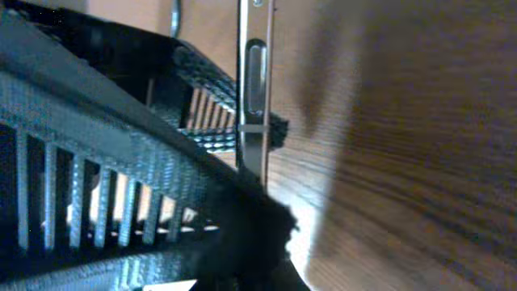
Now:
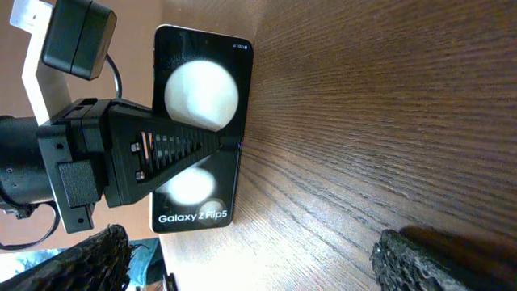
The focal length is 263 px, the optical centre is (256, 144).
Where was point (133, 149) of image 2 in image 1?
moved
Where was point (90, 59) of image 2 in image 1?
moved
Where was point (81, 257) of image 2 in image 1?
on the gripper
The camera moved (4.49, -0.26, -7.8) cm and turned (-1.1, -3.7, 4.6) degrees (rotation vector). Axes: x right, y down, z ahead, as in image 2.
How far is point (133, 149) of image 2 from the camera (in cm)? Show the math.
In image 1: it moved, so can't triangulate
Depth: about 17.0 cm
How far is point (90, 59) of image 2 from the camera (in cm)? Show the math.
In image 1: it moved, so can't triangulate
Depth: about 15.2 cm
